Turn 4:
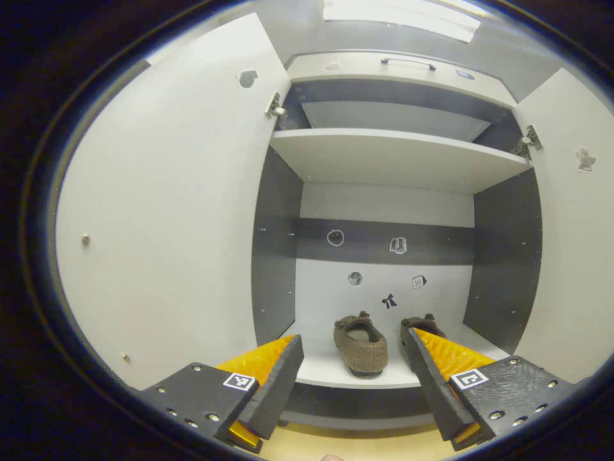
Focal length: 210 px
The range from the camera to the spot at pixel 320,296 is 49.2 cm.
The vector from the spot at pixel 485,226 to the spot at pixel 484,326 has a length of 28.4 cm.
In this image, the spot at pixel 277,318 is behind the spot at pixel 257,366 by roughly 29.8 cm.
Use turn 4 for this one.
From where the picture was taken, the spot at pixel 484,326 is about 28.5 cm away.
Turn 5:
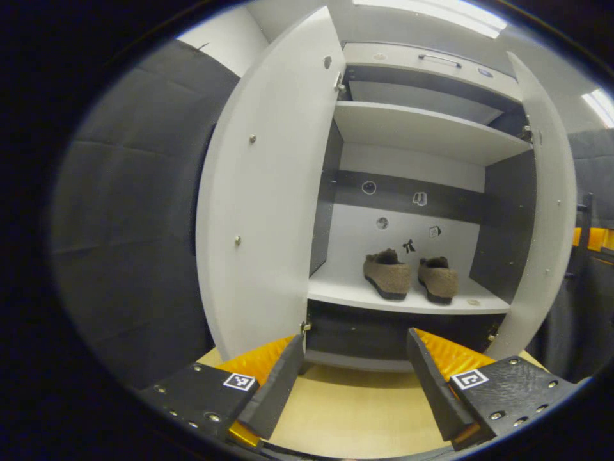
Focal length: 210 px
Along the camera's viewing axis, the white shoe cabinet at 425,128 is 34.8 cm out.
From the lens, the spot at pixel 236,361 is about 9.7 cm away.
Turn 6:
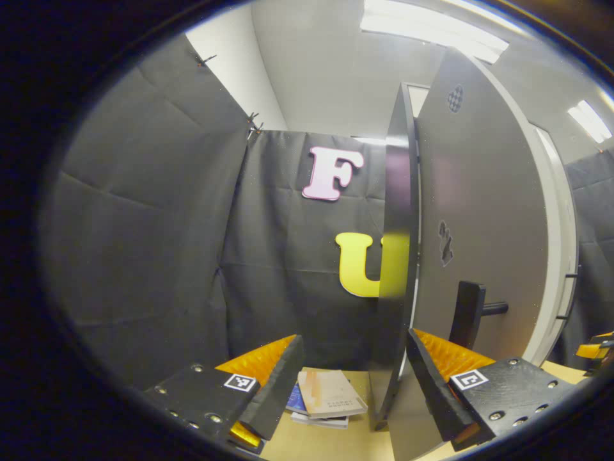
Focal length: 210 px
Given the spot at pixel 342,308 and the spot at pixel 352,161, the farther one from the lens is the spot at pixel 352,161.
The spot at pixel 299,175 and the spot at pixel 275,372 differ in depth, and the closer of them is the spot at pixel 275,372.
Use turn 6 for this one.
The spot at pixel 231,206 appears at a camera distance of 98.3 cm.
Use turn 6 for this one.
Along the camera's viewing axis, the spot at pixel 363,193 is 101.4 cm out.
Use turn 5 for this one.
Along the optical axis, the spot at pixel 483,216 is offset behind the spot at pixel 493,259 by 7.5 cm.
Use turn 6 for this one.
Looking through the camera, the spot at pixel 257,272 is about 91.1 cm away.
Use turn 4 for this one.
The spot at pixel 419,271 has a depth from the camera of 43.9 cm.
